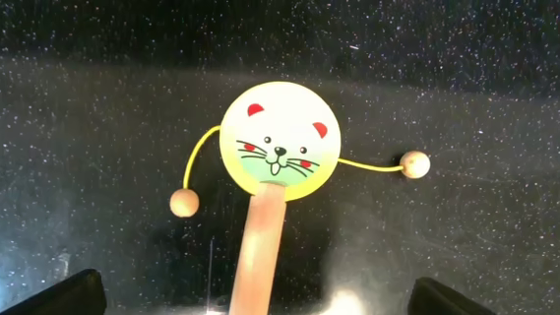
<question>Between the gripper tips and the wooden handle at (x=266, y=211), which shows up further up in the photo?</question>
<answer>the wooden handle at (x=266, y=211)</answer>
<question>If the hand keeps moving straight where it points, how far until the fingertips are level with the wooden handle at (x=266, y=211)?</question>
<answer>3.2 centimetres</answer>
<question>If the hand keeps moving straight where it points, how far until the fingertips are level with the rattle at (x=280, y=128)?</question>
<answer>5.1 centimetres</answer>
